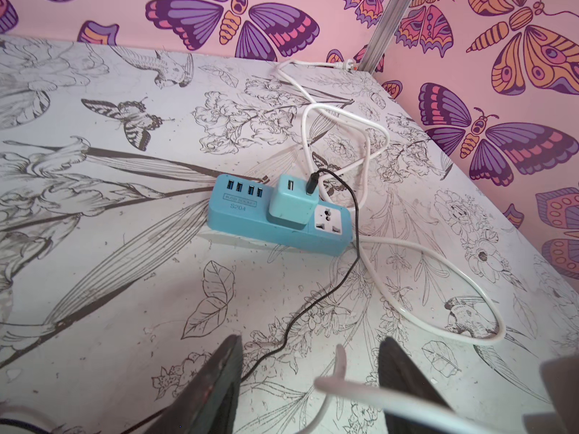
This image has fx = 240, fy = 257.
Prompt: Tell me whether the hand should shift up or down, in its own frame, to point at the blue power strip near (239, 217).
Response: down

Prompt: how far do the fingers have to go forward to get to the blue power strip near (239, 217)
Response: 15.1 cm

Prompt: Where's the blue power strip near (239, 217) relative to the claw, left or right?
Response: left

